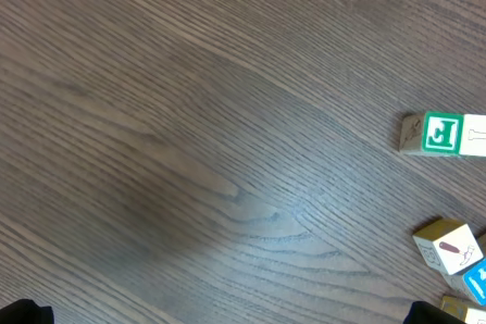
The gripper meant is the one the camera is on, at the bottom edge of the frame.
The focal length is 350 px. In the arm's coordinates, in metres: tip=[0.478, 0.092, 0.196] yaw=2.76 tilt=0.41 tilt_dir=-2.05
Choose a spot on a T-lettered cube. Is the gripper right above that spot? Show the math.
T-lettered cube: at (446, 240)
Spot straight below the gripper: (204, 226)
Offset right in the image ≈ 0.186 m
Offset up in the image ≈ -0.006 m
Image right, in the arm's axes = (cos(yaw), sin(yaw)) = (cos(2.76), sin(2.76)) = (-0.928, 0.372)
Image up, in the arm's axes = (-sin(yaw), cos(yaw)) = (-0.372, -0.928)
Move = offset right * image right + offset up * image up = 0.186 * (-0.928, 0.372) + (-0.006) * (-0.372, -0.928) = (-0.170, 0.075) m
Target = tip + move = (0.478, 0.092) + (-0.170, 0.075) = (0.308, 0.167) m
Distance to move = sqrt((-0.170)^2 + 0.075^2) = 0.186 m
Lined up (within 0.02 m)? 0.186 >= 0.02, so no
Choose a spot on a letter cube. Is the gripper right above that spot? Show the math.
Letter cube: at (438, 134)
Spot straight below the gripper: (204, 226)
Offset right in the image ≈ 0.176 m
Offset up in the image ≈ 0.075 m
Image right, in the arm's axes = (cos(yaw), sin(yaw)) = (cos(2.76), sin(2.76)) = (-0.928, 0.372)
Image up, in the arm's axes = (-sin(yaw), cos(yaw)) = (-0.372, -0.928)
Move = offset right * image right + offset up * image up = 0.176 * (-0.928, 0.372) + 0.075 * (-0.372, -0.928) = (-0.191, -0.004) m
Target = tip + move = (0.478, 0.092) + (-0.191, -0.004) = (0.287, 0.088) m
Distance to move = sqrt((-0.191)^2 + (-0.004)^2) = 0.191 m
Lined up (within 0.02 m)? 0.191 >= 0.02, so no
